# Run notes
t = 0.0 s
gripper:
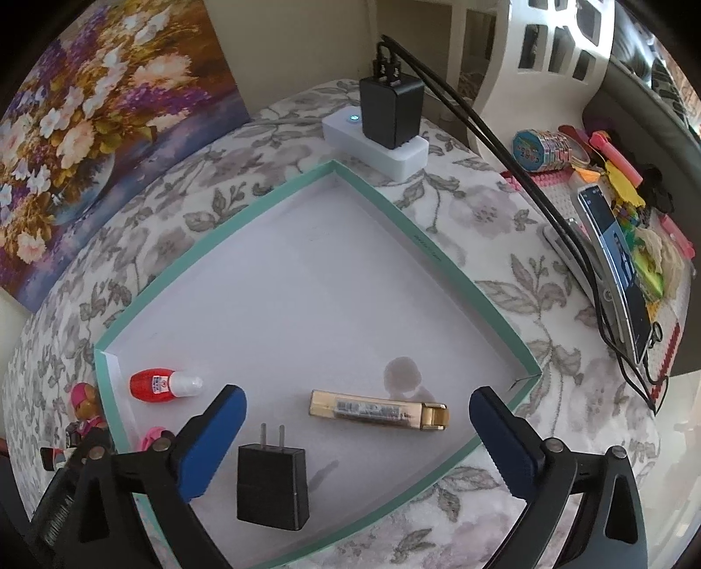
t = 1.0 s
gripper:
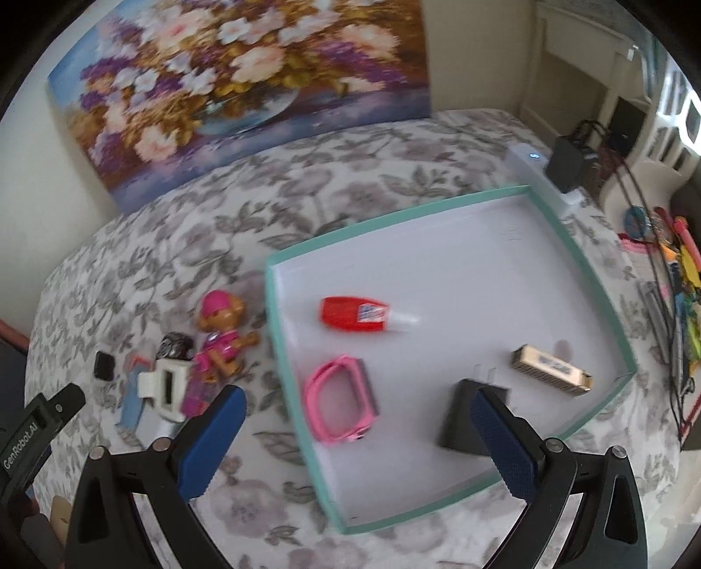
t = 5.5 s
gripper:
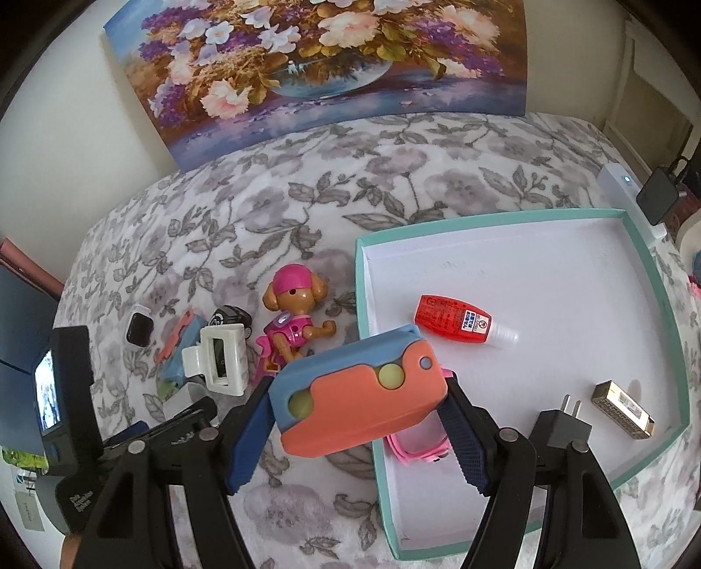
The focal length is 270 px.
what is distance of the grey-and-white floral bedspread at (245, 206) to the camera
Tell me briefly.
Estimated at 28.7 cm.
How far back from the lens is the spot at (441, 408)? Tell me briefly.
Roughly 10.3 cm from the viewpoint.
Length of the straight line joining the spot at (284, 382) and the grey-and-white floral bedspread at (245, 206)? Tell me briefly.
It's about 26.0 cm.
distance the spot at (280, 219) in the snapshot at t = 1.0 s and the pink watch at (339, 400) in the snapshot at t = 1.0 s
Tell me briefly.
roughly 20.5 cm
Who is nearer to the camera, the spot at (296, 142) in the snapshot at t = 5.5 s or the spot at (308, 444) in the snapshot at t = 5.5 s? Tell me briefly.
That's the spot at (308, 444) in the snapshot at t = 5.5 s.
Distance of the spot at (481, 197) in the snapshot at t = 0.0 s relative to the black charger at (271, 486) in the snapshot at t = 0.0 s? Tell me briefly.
The distance is about 28.4 cm.
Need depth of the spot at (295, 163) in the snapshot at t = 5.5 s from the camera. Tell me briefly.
That's 29.8 cm.
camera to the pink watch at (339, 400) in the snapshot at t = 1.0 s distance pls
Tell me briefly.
Roughly 19.8 cm.
